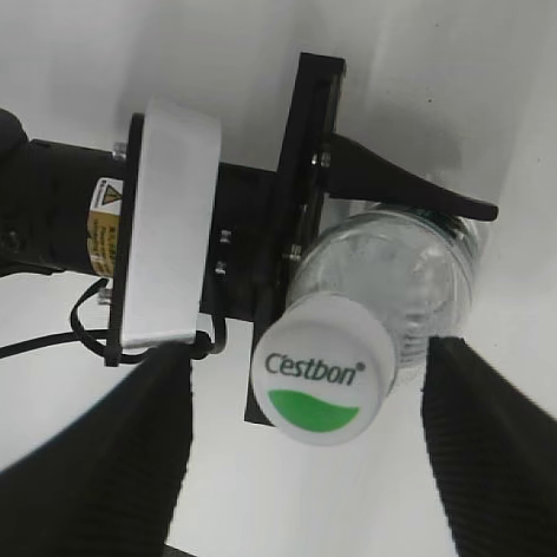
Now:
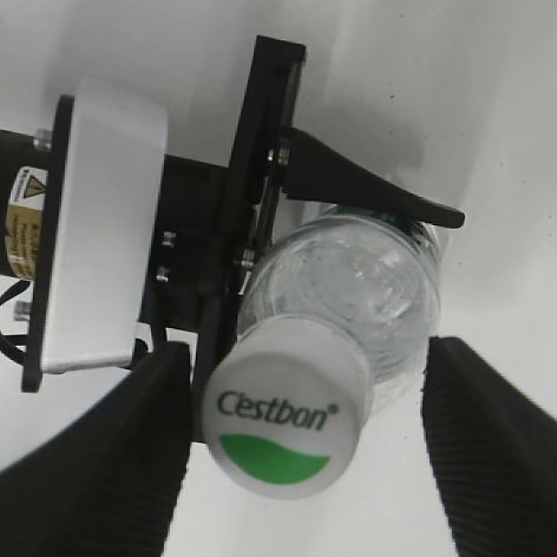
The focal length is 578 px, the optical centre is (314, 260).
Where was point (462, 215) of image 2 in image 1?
[495, 208]
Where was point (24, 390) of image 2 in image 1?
[106, 364]
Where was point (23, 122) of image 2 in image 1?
[100, 139]
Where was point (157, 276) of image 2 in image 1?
[216, 269]
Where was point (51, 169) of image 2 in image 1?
[125, 178]
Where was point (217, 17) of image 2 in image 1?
[266, 36]
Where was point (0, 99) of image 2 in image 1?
[77, 120]
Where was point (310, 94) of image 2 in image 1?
[353, 102]
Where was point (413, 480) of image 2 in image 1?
hidden
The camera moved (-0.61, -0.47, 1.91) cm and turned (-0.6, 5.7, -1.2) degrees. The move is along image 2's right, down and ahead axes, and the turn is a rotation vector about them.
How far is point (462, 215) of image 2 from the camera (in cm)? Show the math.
Same point in image 1: (495, 208)
Lens distortion: small
With the camera's turn undone = (495, 208) rotated by (0.6, -5.7, 1.2) degrees = (435, 206)
Shift in x = 435 - 462 = -27 px
Pixels from centre = 435 - 314 = 121 px
Depth = (focal length * move right - pixels from centre * move ahead) / shift = (578 * (-0.61) - 121 * 1.91) / (-27) = (-352.58 - 231.11) / (-27) = -583.69 / (-27) = 21.6 cm
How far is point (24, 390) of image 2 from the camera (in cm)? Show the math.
Same point in image 1: (106, 364)
Lens distortion: small
With the camera's turn undone = (106, 364) rotated by (0.6, -5.7, 1.2) degrees = (37, 357)
Shift in y = 357 - 390 = -33 px
Pixels from centre = 357 - 260 = 97 px
Depth = (focal length * move down - pixels from centre * move ahead) / shift = (578 * (-0.47) - 97 * 1.91) / (-33) = (-271.66 - 185.27) / (-33) = -456.93 / (-33) = 13.8 cm
